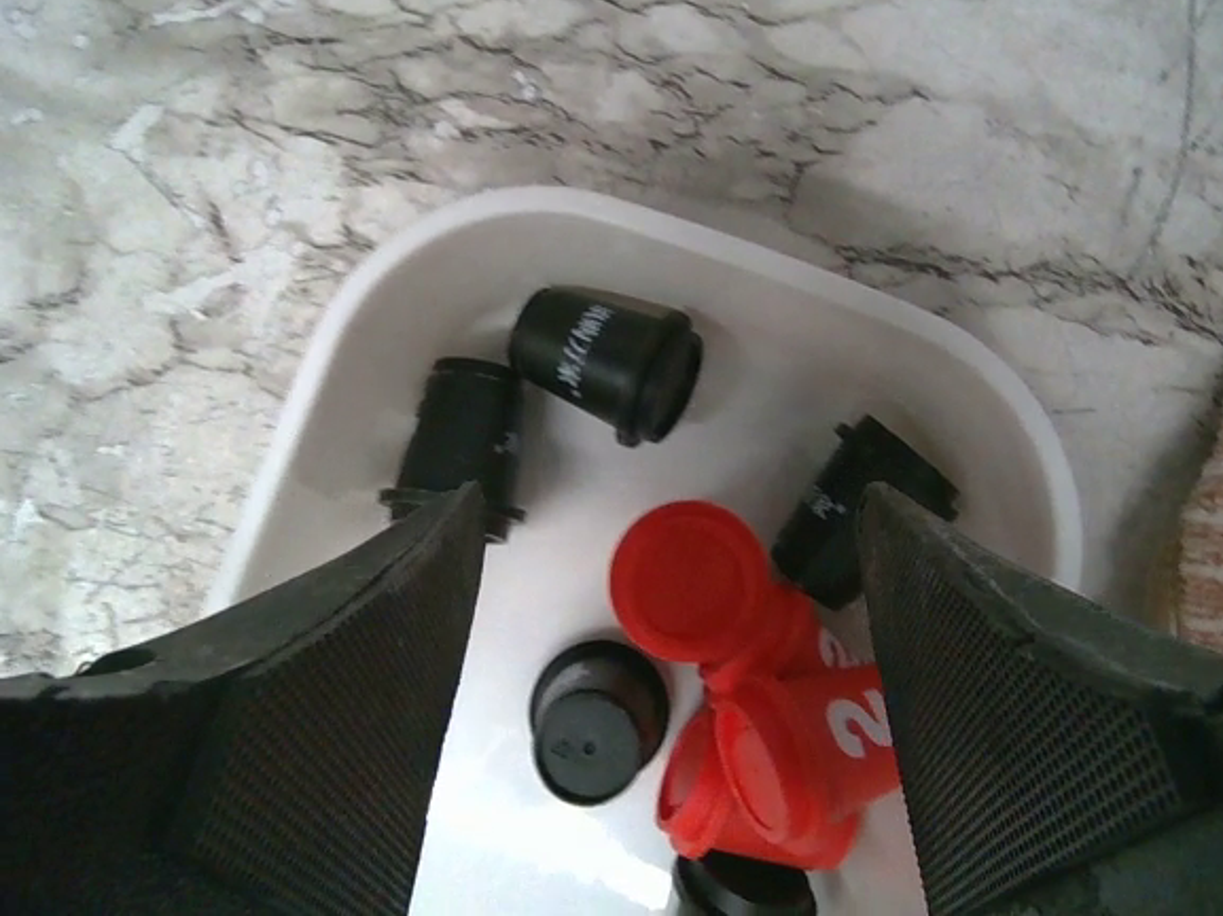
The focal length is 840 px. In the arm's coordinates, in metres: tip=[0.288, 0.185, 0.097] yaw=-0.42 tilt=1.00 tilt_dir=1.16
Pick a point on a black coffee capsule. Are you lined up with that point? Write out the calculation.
Black coffee capsule: at (619, 355)
Where the gripper would land if lowered straight down: (661, 512)
Gap right in the picture ~ -0.010 m
Gap up in the picture ~ 0.038 m
Picture right, in the arm's axes = (cos(yaw), sin(yaw)) = (cos(-0.42), sin(-0.42)) = (0.913, -0.408)
Picture up, in the arm's axes = (-sin(yaw), cos(yaw)) = (0.408, 0.913)
Move = gap right * picture right + gap up * picture up = -0.010 * (0.913, -0.408) + 0.038 * (0.408, 0.913) = (0.006, 0.039) m
Goal = tip + move = (0.288, 0.185) + (0.006, 0.039) = (0.294, 0.224) m
Length of the move = sqrt(0.006**2 + 0.039**2) = 0.039 m
Lined up (within 0.02 m)? 0.039 >= 0.02, so no
